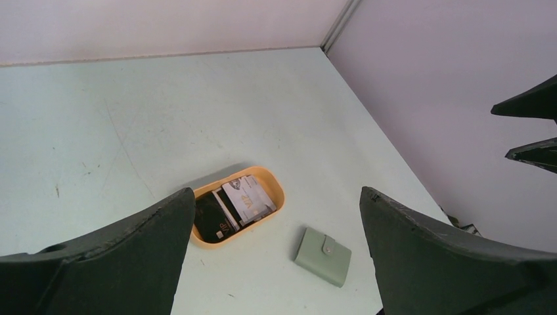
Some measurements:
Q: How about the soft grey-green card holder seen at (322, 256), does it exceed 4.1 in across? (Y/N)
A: N
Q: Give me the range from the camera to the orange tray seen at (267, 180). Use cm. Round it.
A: Approx. 57 cm
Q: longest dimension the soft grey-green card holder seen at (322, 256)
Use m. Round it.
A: Approx. 0.11 m
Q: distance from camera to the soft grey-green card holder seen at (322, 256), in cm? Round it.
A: Approx. 54 cm
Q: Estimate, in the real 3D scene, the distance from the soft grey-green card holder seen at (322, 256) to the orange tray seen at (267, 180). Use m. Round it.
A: Approx. 0.18 m
